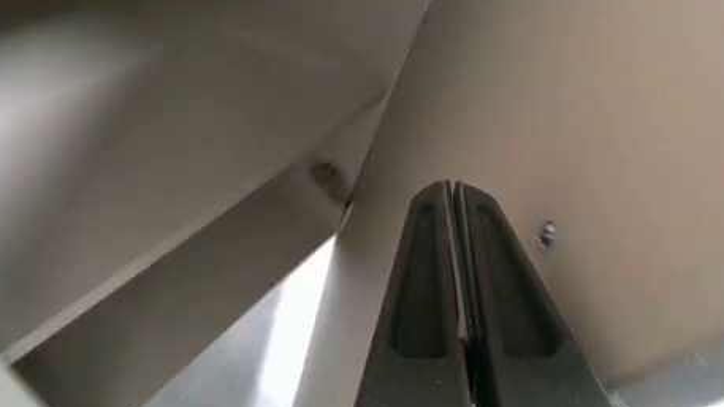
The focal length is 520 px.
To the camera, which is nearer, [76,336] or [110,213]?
[110,213]

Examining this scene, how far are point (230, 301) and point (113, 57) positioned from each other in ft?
1.016

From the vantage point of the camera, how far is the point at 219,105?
45.5 cm

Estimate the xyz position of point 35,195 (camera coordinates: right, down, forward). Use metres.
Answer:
(-0.218, -0.005, 0.369)

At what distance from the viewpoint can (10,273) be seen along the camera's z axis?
1.103ft

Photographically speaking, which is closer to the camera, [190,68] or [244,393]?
[190,68]

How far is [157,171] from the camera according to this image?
40.5 cm

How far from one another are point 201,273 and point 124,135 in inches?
10.75

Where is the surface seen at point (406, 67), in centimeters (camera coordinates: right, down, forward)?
(4.3, -12.8, 48.9)

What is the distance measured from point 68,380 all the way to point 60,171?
27.5 centimetres

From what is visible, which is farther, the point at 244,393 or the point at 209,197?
the point at 244,393

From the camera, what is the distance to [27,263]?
342 millimetres

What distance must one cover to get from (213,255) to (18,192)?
31.1 cm

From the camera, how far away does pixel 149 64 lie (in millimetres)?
459

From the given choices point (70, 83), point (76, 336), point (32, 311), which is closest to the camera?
point (32, 311)

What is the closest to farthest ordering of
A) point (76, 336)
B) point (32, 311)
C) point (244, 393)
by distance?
point (32, 311) → point (76, 336) → point (244, 393)

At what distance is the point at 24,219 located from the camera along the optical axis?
14.08 inches

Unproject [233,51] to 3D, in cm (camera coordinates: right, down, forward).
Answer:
(-11.5, -13.8, 49.1)

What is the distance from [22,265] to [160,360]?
278mm

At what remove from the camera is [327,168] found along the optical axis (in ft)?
2.091

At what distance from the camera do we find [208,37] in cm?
49.3

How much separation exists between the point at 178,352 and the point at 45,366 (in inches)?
4.89

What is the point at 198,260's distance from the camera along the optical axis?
657mm
